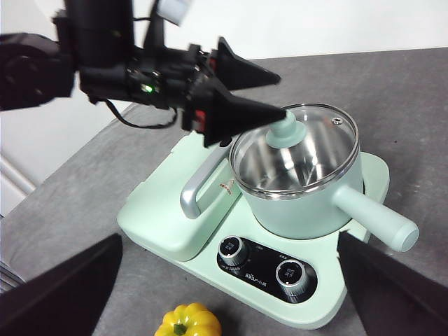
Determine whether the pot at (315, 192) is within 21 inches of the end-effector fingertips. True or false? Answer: true
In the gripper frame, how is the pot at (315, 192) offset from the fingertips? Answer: right by 3.5 inches; down by 2.9 inches; forward by 7.7 inches
